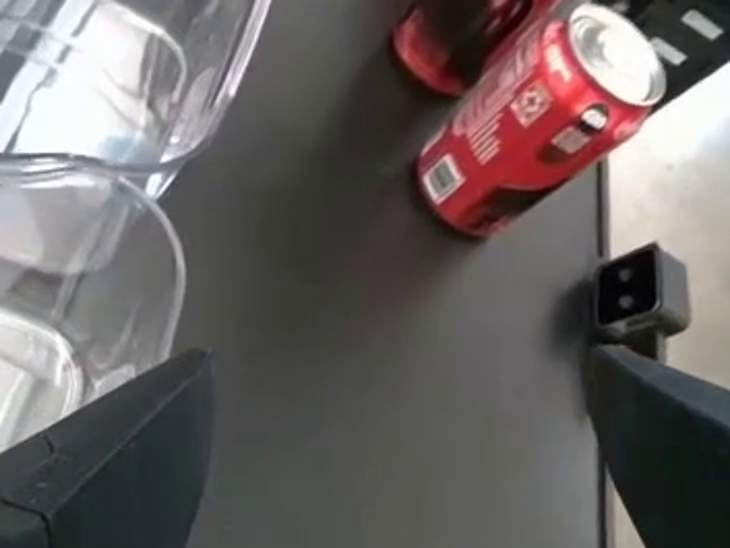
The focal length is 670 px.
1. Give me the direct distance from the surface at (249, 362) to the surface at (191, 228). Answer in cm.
Roughly 6.5cm.
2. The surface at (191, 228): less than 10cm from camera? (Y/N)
N
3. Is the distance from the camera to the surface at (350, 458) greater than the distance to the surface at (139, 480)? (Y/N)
Y
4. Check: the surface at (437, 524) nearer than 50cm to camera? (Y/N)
Y
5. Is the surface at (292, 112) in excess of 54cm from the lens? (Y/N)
N
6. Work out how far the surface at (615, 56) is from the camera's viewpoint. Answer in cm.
I'd estimate 29.0cm.
